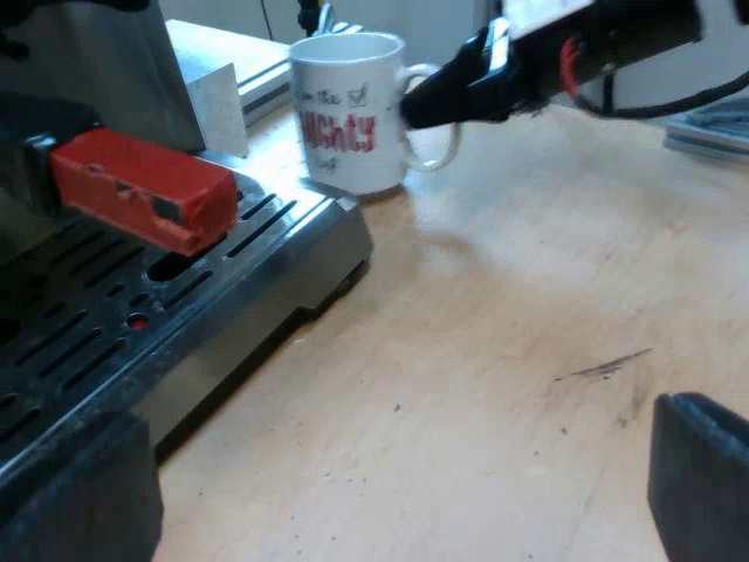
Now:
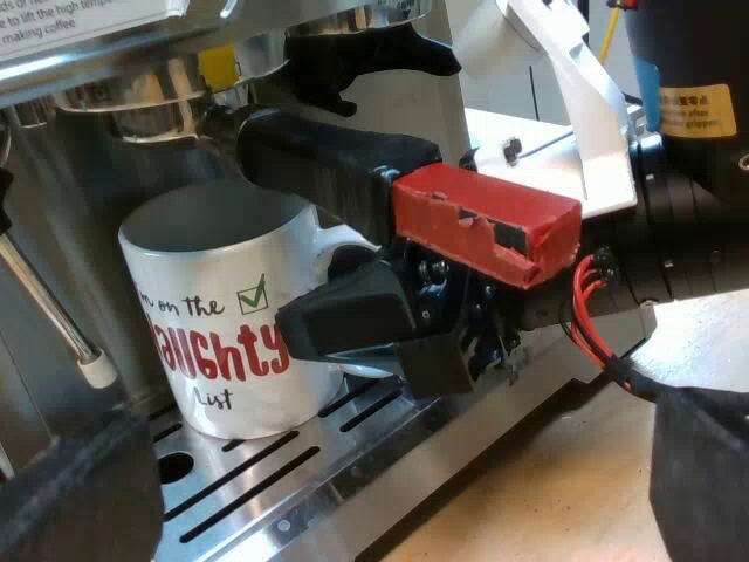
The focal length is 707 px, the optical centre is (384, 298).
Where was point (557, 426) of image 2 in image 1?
[290, 350]
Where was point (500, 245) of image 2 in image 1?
[159, 216]
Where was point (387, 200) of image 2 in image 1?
[46, 171]
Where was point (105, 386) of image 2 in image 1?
out of view
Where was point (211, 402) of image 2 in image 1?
out of view
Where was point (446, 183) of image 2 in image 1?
[104, 153]
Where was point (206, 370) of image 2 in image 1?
out of view
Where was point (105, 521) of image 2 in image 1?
on the gripper
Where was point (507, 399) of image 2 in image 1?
[236, 334]
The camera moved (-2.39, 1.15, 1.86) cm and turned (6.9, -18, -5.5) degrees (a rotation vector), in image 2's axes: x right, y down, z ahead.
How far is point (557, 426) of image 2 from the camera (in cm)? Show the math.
In image 1: (290, 350)
Lens distortion: small
With the camera's turn undone = (290, 350) rotated by (-6.9, 18, 5.5) degrees = (505, 439)
Disparity in x = 505 − 557 = -52 px
Pixels from centre = 505 − 384 = 121 px
Depth = (focal length × move right − pixels from centre × move ahead) / disparity = (707 × (-2.39) − 121 × 1.86) / (-52) = (-1689.73 − 225.06) / (-52) = -1914.79 / (-52) = 36.8 cm
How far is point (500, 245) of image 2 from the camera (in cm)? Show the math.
In image 1: (159, 216)
Lens distortion: small
With the camera's turn undone = (159, 216) rotated by (-6.9, 18, 5.5) degrees = (393, 294)
Disparity in x = 393 − 500 = -107 px
Pixels from centre = 393 − 384 = 9 px
Depth = (focal length × move right − pixels from centre × move ahead) / disparity = (707 × (-2.39) − 9 × 1.86) / (-107) = (-1689.73 − 16.74) / (-107) = -1706.47 / (-107) = 15.9 cm
